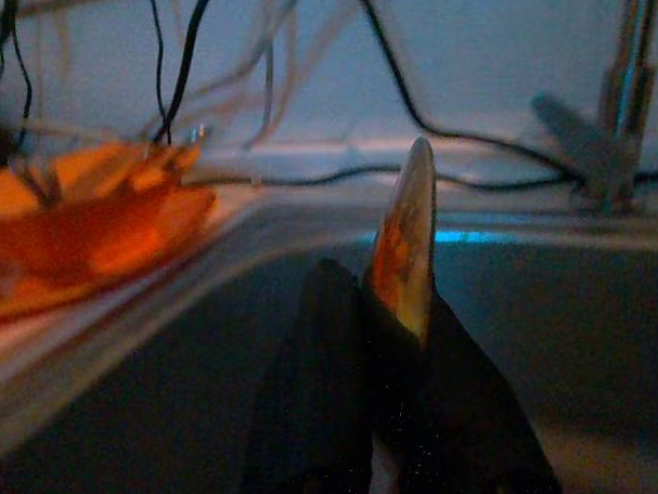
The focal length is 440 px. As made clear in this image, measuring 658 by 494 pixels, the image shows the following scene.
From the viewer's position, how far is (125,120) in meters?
0.481

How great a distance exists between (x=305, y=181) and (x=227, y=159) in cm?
9.7

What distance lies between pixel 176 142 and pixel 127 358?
0.314 meters

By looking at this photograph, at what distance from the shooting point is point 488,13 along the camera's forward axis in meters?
0.317

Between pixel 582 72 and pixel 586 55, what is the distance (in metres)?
0.011

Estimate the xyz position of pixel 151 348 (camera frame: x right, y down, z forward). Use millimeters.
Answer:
(-96, 55, 237)

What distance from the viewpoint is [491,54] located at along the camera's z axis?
0.327m

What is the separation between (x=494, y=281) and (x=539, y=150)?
0.364 ft

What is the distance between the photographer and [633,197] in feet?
0.935

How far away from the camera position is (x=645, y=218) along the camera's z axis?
0.277 m

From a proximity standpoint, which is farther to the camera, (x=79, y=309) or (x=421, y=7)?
(x=421, y=7)

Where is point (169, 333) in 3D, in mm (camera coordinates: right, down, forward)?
(-90, 49, 248)

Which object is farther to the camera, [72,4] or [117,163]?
[72,4]

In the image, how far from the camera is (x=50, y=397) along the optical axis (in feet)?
0.644

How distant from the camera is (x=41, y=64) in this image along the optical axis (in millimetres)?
514

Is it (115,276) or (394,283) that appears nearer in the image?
(394,283)

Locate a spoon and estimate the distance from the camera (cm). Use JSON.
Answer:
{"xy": [407, 237], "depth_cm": 7.7}

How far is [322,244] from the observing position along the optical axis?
0.323 metres
